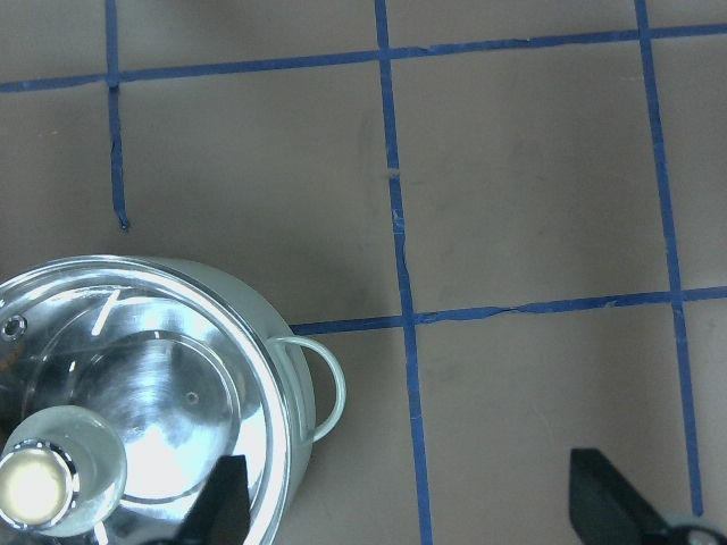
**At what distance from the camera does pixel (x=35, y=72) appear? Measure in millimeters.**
463 mm

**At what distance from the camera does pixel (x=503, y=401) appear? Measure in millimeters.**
450 mm

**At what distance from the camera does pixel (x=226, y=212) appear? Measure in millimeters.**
457 mm

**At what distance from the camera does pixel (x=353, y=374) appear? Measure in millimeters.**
450 mm

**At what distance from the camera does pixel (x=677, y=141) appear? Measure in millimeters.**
462 mm

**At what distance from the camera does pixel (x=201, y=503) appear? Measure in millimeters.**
118 mm

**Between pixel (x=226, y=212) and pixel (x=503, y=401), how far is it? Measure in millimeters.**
289 mm

